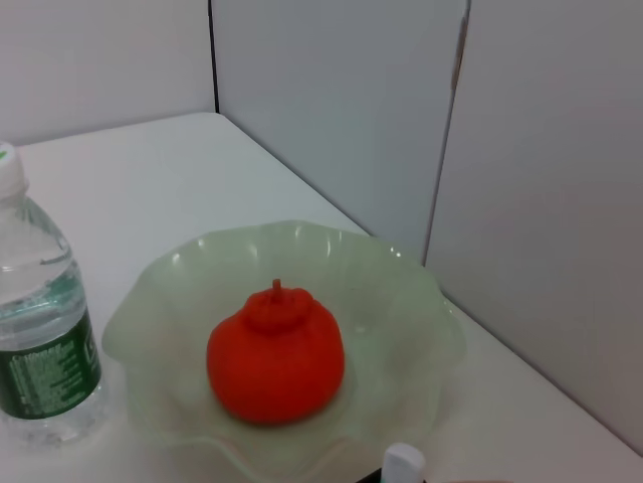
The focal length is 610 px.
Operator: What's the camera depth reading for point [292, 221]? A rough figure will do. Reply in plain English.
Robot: It's 18 inches away.
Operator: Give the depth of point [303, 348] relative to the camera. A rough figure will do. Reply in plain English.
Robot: The depth is 14 inches.
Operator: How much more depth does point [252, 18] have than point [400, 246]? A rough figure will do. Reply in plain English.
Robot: Looks like 4 inches.
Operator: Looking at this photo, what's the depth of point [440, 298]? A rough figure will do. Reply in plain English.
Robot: The depth is 16 inches.
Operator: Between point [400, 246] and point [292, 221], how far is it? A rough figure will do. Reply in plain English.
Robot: About 4 inches apart.
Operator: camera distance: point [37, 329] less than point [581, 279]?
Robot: Yes
